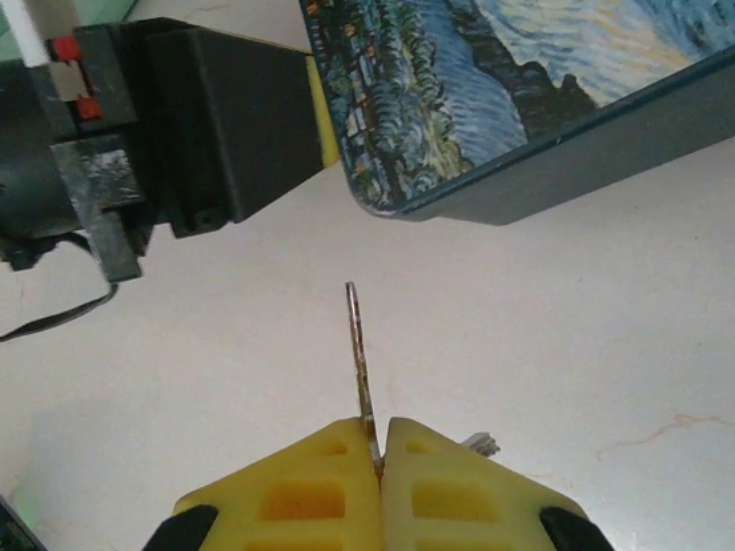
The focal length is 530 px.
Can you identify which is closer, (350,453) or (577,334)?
(350,453)

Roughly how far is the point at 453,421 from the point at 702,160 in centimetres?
12.5

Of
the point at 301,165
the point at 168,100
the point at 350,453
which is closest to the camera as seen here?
the point at 350,453

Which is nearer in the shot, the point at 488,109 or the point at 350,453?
the point at 350,453

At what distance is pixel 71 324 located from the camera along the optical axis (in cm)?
40.2

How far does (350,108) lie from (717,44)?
0.08 meters

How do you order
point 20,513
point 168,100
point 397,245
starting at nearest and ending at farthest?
1. point 168,100
2. point 397,245
3. point 20,513

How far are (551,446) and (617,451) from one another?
0.02 meters

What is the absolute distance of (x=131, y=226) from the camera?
14.4 centimetres

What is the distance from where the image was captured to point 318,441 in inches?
3.27

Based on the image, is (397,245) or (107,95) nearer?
(107,95)

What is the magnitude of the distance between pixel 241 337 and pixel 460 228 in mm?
139

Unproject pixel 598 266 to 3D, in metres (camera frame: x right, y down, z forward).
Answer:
(0.077, -0.003, 0.173)

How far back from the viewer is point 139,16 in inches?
13.34

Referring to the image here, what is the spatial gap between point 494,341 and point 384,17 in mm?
120

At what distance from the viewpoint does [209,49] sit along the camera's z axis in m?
0.14

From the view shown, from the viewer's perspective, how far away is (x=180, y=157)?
0.15 m

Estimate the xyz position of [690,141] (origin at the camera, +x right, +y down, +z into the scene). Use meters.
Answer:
(0.089, -0.037, 0.140)

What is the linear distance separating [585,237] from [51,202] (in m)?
0.17

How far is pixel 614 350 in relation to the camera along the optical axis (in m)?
0.17

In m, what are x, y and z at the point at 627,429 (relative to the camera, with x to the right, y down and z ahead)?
(0.084, 0.050, 0.169)

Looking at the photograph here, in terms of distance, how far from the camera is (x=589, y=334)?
6.91 inches

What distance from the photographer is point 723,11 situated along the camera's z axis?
0.09 m
